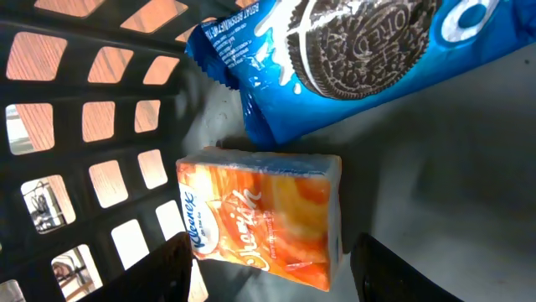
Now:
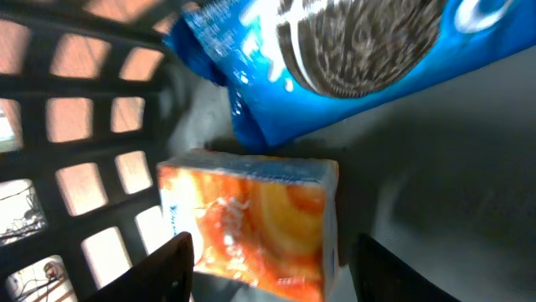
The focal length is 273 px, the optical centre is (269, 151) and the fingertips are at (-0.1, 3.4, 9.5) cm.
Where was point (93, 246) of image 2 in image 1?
[117, 236]
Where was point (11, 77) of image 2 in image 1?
[46, 83]
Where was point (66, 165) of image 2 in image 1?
[92, 163]
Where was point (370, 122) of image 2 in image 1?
[369, 121]
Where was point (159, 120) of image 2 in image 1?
[175, 121]
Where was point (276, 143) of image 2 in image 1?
[284, 140]
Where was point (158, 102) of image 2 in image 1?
[174, 105]
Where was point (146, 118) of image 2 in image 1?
[161, 119]
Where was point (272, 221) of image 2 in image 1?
[282, 210]
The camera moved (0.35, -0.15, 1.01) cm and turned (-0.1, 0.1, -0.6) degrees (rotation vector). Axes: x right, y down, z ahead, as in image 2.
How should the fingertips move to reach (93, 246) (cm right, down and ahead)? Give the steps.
In image 1: (117, 236)
Lens distortion: small
With the camera's turn undone = (117, 236) rotated by (0.1, -0.1, 0.6) degrees = (116, 234)
Shift in x = 116 - 93 = 23 px
Pixels from centre = 116 - 269 = -153 px
Depth = (focal length * move right - pixels from centre * move ahead) / shift = (273 * 0.35 - (-153) * 1.01) / 23 = (95.55 - (-154.53)) / 23 = 250.08 / 23 = 10.9 cm
Right of the camera = (x - centre x) * depth / focal length = (93 - 269) * 10.9 / 273 = -7.0 cm
Down from the camera = (y - centre y) * depth / focal length = (246 - 151) * 10.9 / 273 = 3.8 cm
From the fingertips = (right, down, depth) - fingertips = (-7.0, 3.8, 10.9) - (-0.1, 3.4, 9.5) = (-6.9, 0.4, 1.4) cm
Between the fingers? no
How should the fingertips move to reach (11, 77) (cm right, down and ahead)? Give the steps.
In image 1: (46, 83)
Lens distortion: small
With the camera's turn undone = (46, 83) rotated by (0.1, -0.1, 0.6) degrees = (46, 80)
Shift in x = 46 - 11 = 35 px
Pixels from centre = 46 - 269 = -223 px
Depth = (focal length * move right - pixels from centre * move ahead) / shift = (273 * 0.35 - (-223) * 1.01) / 35 = (95.55 - (-225.23)) / 35 = 320.78 / 35 = 9.2 cm
Right of the camera ≈ -8.9 cm
Down from the camera ≈ -2.5 cm
From the fingertips = (right, down, depth) - fingertips = (-8.9, -2.5, 9.2) - (-0.1, 3.4, 9.5) = (-8.8, -5.9, -0.3) cm
Between the fingers? no
